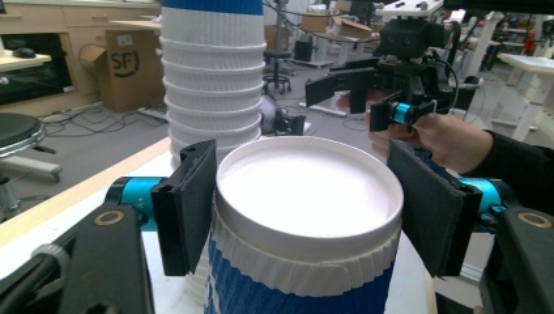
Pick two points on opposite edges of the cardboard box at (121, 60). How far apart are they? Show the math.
True size: about 65.3 cm
Opposite edges: (117, 30), (128, 110)
Size in pixels = sqrt((128 - 117)^2 + (110 - 30)^2) = 81 px
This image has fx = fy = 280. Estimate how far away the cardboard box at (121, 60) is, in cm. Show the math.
Distance from the camera = focal length * true size / size in pixels = 280 * 65.3 / 81 = 225.7 cm
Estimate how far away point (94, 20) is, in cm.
242.9
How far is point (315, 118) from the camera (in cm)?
274.9
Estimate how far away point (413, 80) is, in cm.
25.5
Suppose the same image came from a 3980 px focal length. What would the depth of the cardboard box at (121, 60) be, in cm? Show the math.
Distance from the camera = focal length * true size / size in pixels = 3980 * 65.3 / 81 = 3208.6 cm
